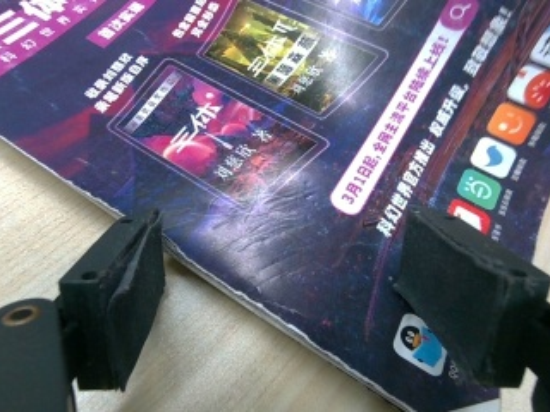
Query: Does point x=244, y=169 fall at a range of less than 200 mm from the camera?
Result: yes
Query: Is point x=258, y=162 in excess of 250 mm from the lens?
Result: no
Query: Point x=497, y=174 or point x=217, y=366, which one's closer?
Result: point x=217, y=366
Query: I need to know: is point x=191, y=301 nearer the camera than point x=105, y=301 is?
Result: no
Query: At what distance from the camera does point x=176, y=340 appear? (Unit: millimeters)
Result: 97
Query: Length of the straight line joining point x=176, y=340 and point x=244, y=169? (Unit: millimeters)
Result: 50
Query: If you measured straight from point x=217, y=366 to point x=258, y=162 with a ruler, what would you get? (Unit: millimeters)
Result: 56
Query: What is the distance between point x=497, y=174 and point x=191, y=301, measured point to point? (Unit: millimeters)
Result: 100
